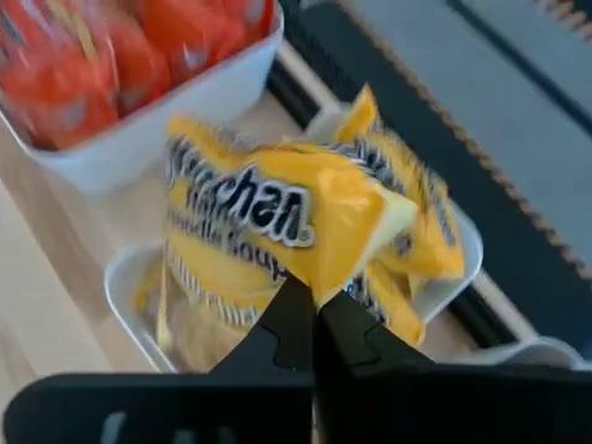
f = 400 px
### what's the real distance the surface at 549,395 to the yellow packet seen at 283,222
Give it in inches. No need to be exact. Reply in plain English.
Measured in 3D, the distance from the surface at 549,395 to the yellow packet seen at 283,222 is 3 inches.

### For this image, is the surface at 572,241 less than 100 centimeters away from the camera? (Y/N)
N

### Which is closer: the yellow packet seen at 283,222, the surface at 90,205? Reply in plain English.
Of the two, the yellow packet seen at 283,222 and the surface at 90,205, the one nearest the camera is the yellow packet seen at 283,222.

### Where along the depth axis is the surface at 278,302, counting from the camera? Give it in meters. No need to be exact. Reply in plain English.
Looking through the camera, the surface at 278,302 is about 0.08 meters away.

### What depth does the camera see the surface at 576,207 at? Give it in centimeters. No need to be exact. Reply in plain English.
The distance between the lens and the surface at 576,207 is 141 centimeters.

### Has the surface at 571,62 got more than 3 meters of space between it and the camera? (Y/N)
N

